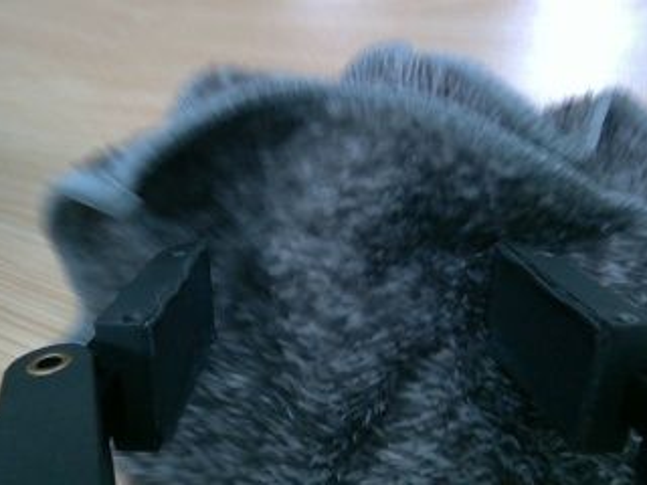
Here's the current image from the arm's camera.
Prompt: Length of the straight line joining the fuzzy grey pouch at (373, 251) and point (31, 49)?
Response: 227 mm

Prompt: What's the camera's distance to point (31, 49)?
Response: 222 mm

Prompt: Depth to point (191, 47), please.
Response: 204 mm

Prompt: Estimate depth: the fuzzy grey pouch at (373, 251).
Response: 101 mm

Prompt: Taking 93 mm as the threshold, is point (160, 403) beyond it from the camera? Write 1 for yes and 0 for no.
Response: 0

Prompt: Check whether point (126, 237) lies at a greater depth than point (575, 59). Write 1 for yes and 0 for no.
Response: 0

